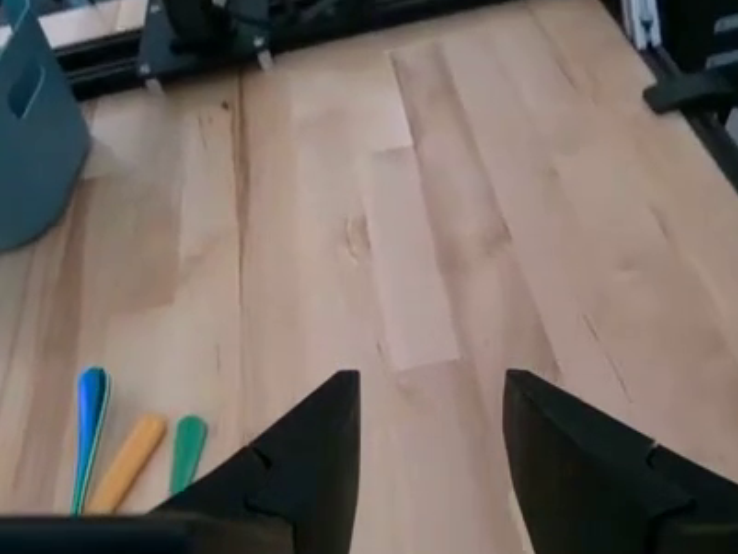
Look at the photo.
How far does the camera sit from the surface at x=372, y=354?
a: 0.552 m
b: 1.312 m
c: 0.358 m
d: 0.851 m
c: 0.358 m
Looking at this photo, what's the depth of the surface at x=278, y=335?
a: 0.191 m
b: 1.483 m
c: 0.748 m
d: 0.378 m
d: 0.378 m
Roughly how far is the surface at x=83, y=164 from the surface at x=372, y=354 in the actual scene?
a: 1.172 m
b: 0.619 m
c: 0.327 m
c: 0.327 m
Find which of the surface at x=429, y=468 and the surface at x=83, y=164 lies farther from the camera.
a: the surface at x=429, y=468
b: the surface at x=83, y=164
b: the surface at x=83, y=164
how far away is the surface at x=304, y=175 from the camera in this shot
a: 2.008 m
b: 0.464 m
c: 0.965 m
b: 0.464 m
